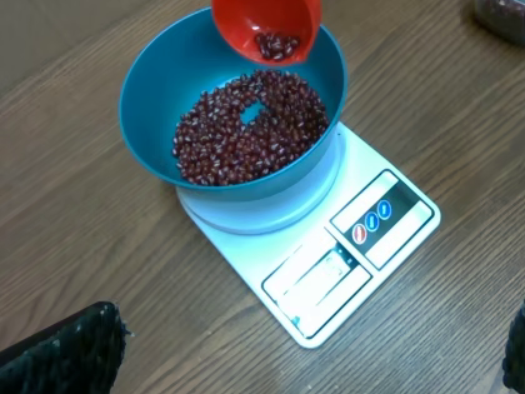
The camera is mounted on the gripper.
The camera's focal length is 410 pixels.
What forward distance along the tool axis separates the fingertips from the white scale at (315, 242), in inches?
7.7
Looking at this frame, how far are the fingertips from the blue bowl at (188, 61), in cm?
30.7
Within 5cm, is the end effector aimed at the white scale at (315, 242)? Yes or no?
no
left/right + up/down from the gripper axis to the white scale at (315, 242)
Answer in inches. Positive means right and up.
(-0.2, -4.4)
